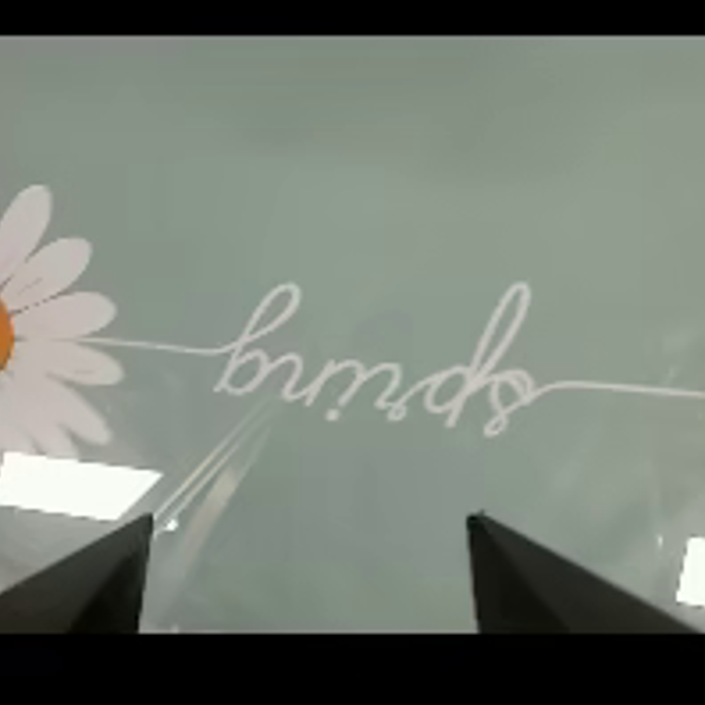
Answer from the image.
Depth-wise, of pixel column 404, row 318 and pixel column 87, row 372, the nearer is pixel column 404, row 318.
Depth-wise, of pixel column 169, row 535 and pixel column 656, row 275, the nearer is pixel column 656, row 275.
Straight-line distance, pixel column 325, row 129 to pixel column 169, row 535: 156 mm.
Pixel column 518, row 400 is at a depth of 237 mm.
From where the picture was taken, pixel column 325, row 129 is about 226 mm away.
